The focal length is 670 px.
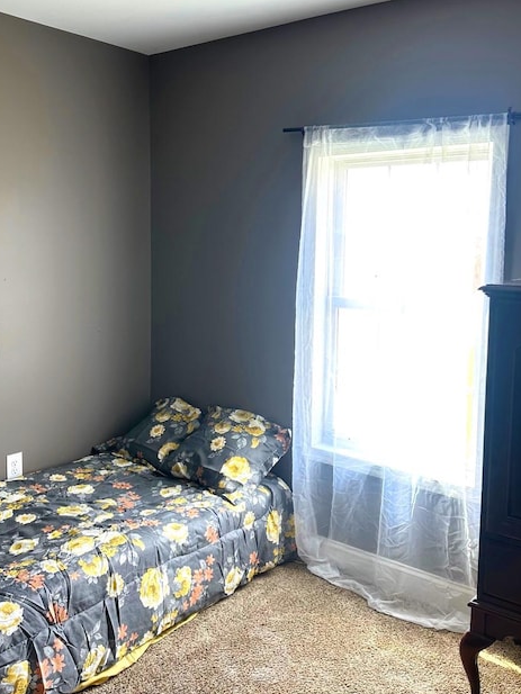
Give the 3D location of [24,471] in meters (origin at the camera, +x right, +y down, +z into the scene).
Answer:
(-1.13, 0.59, 3.24)

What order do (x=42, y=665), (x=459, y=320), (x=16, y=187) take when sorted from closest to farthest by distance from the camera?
(x=42, y=665) < (x=459, y=320) < (x=16, y=187)

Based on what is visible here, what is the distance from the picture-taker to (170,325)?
3.71 m

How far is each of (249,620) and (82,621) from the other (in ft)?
2.39

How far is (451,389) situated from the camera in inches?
104

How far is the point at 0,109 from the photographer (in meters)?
2.97

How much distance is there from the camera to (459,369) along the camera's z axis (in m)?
2.62

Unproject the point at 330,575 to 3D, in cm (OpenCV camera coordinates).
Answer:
(31, 102, 307)

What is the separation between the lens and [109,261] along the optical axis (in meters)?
3.55

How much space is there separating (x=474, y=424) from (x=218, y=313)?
4.68 ft

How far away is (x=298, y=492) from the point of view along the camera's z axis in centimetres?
314

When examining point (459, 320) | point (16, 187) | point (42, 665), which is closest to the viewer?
point (42, 665)

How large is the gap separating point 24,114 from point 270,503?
212 centimetres

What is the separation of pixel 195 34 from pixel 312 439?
2.02 meters

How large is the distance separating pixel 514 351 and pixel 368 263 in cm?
100

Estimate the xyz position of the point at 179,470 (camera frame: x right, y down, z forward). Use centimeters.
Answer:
(-37, 57, 314)

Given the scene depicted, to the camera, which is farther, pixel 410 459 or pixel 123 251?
pixel 123 251

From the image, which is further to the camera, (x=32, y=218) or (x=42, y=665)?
(x=32, y=218)

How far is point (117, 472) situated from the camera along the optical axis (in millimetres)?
3209

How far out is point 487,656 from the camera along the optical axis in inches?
99.7

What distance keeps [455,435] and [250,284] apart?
4.07 feet

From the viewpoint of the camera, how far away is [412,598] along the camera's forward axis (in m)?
2.82

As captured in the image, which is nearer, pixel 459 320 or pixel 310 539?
pixel 459 320
